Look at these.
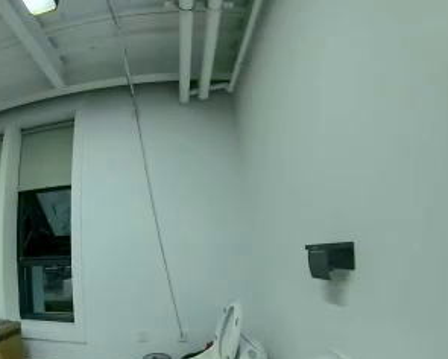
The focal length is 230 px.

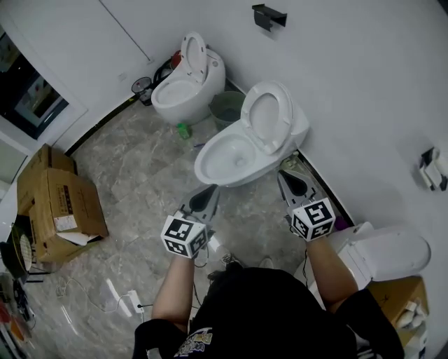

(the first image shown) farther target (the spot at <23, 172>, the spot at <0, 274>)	the spot at <23, 172>
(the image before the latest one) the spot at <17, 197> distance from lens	1.83 m
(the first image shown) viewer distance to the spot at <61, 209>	1.92 m
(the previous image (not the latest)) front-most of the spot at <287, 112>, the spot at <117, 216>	the spot at <287, 112>
